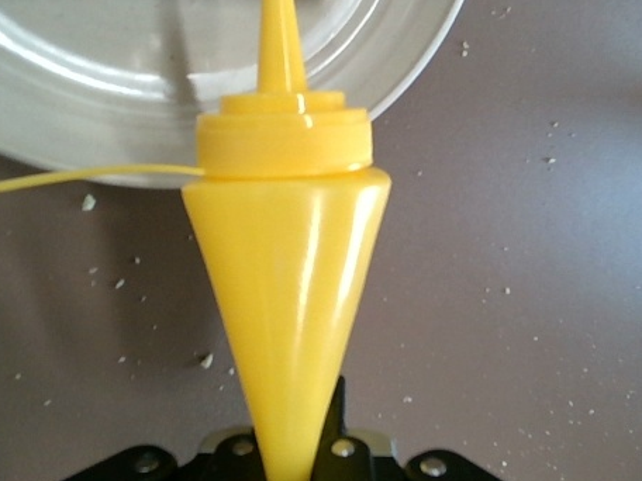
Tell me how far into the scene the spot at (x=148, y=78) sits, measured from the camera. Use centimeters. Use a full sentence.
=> The spot at (x=148, y=78) has a depth from the camera of 15.8 cm.
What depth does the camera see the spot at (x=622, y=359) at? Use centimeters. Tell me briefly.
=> The spot at (x=622, y=359) is at a depth of 33.6 cm.
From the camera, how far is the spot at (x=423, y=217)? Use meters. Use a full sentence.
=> The distance between the lens and the spot at (x=423, y=217) is 0.232 m.
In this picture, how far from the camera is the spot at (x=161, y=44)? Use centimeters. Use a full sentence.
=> The z-distance from the camera to the spot at (x=161, y=44) is 15.7 cm.
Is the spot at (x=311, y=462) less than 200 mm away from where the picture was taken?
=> Yes
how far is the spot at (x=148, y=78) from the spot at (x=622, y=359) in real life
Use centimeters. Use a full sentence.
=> The segment joining the spot at (x=622, y=359) and the spot at (x=148, y=78) has a length of 32.2 cm.
